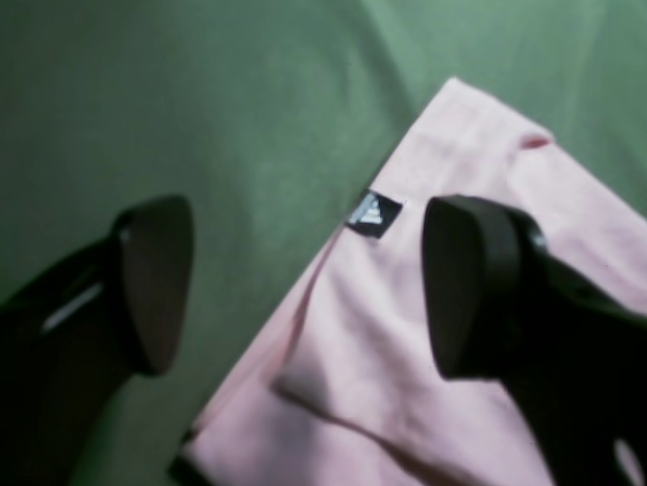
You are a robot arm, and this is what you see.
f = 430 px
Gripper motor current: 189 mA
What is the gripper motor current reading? 189 mA
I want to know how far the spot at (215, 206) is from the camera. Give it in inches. 6.8 in
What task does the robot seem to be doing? Handling or folding clothing
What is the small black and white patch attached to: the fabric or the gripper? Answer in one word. Fabric
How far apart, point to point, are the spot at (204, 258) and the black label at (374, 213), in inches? 2.7 in
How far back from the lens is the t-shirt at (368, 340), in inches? 6.3 in
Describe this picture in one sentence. A piece of pale pink clothing with a small black and white label lies on a green surface, with two dark gripper fingers in view.
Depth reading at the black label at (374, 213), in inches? 6.8 in
